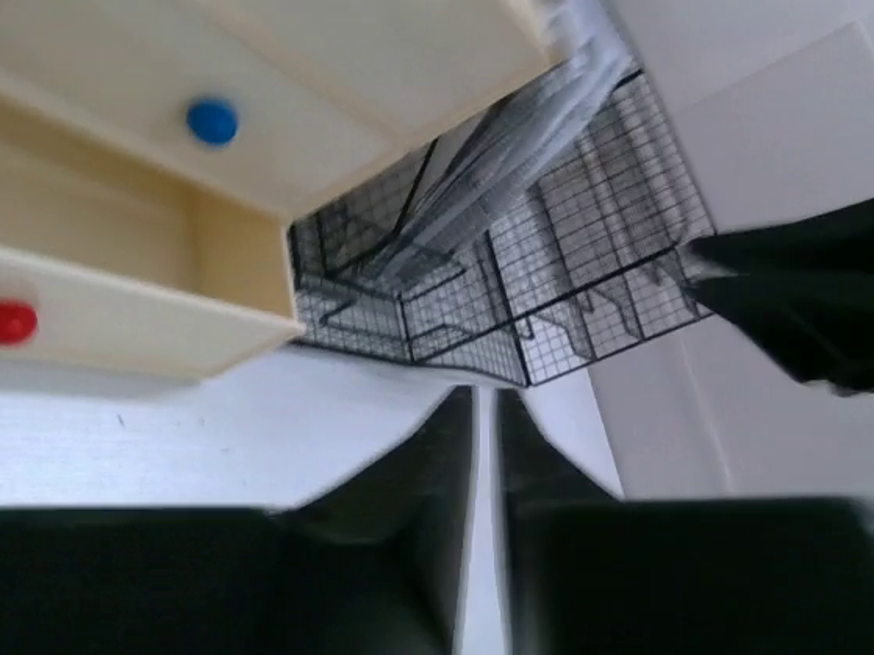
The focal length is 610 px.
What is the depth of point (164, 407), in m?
0.311
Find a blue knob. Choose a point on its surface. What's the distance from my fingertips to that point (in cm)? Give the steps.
Where the fingertips would meet: pixel (480, 399), depth ≈ 14.9 cm
Blue knob: pixel (213, 121), depth ≈ 24.1 cm
Ahead = object depth − fingertip depth = 24.1 − 14.9 = 9.2 cm
Right of the fingertips ≈ -11.0 cm
Down from the fingertips ≈ -10.0 cm
Total distance = √(ahead² + right² + down²) = √(9.2² + (-11.0)² + (-10.0)²) = 17.5 cm
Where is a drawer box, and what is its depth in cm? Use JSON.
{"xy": [122, 249], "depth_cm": 32.0}
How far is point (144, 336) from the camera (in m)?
0.273
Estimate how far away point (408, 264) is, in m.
0.464
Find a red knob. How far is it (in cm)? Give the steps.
Location: (19, 322)
Edges: (18, 302), (18, 344)
Span in pixels = 344 − 302 = 42 px
Actual span ≈ 1.6 cm
Depth = focal length × actual span / span in pixels = 610 × 1.6 / 42 = 23.2 cm
